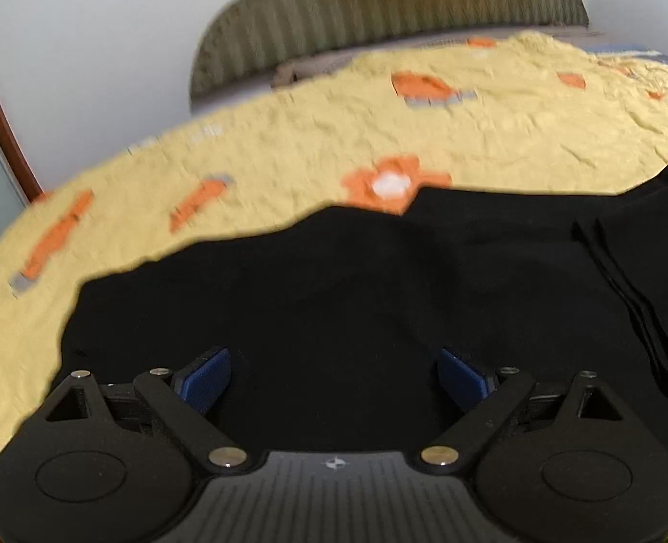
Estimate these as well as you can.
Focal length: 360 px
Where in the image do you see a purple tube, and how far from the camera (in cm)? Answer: The camera can't see the purple tube from here.
Is there a green ribbed headboard in view? Answer: yes
I'd like the distance from the camera to the spot at x=118, y=26. Answer: About 88.3 cm from the camera.
Depth estimate for the yellow bedspread located at x=290, y=135, please. Answer: Roughly 42.8 cm.
For this image, determine the depth of the spot at x=199, y=15. Answer: 96.8 cm or so.
